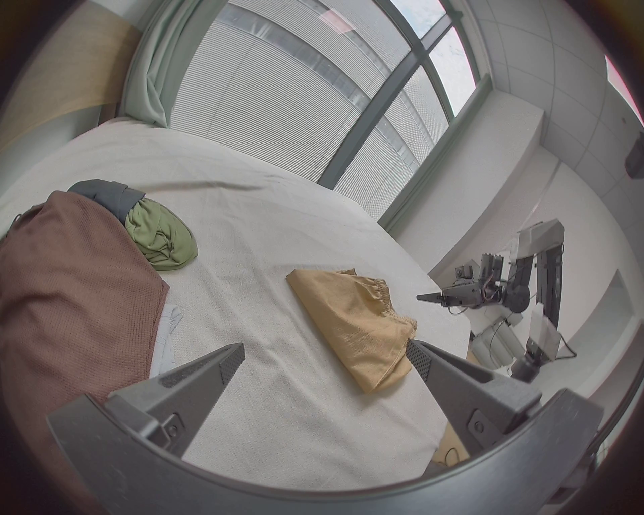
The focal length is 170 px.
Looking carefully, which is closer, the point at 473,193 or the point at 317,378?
the point at 317,378

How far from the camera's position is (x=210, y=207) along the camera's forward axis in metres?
0.351

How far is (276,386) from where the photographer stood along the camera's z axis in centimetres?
17.7

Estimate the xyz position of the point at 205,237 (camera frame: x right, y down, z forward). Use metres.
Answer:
(-0.216, -0.039, 0.284)

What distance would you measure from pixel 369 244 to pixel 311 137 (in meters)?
0.974

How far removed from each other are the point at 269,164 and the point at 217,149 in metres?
0.368

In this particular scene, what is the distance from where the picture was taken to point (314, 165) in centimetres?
135.4

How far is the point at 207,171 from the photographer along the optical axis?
46.7 cm

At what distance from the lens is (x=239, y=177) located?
574 millimetres

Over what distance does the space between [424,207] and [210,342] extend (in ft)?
7.456

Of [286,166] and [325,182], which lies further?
[325,182]

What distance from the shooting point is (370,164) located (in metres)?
1.503

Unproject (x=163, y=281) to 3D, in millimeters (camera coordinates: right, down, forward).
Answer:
(-209, 30, 178)

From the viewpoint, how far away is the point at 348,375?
0.239 metres

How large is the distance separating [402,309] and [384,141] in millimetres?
1565

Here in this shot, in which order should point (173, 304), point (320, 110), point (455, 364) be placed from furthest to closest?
1. point (320, 110)
2. point (173, 304)
3. point (455, 364)

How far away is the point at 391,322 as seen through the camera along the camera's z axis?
13.18 inches

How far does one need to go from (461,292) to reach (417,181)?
1921 mm

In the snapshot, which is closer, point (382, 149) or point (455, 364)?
point (455, 364)

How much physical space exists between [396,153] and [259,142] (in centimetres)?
132.7

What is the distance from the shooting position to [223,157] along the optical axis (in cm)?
65.5

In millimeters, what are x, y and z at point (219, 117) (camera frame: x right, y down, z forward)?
(-607, -833, 754)

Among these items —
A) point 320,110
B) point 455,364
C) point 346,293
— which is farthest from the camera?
point 320,110
